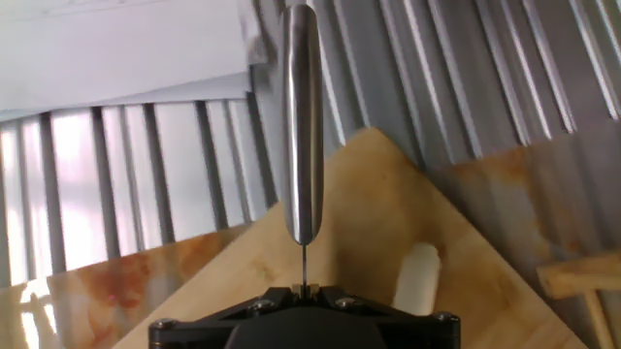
- Could you tell me how far apart the point at [166, 144] and the point at [111, 140] really are? I need it in inches.
= 1.7
- How far are the point at [599, 201] and the point at [76, 97] from each other? I need it in inches.
= 16.0
- Would the point at [599, 201] be more than 10 in from the camera in this shot?
= Yes.
- How far is the point at [26, 214] away from the point at [10, 327]? I need it in inches.
= 3.1
- The point at [26, 214] — depth? I need it in inches.
= 12.8
- So how far away from us is the point at [237, 105] in this picture? I need it in inches.
= 13.6
- What's the z-distance of the point at [111, 140] from the camera? I need it in inches.
= 13.3
- Estimate how far from the lens the point at [10, 327] is. I need it in inches.
= 12.1
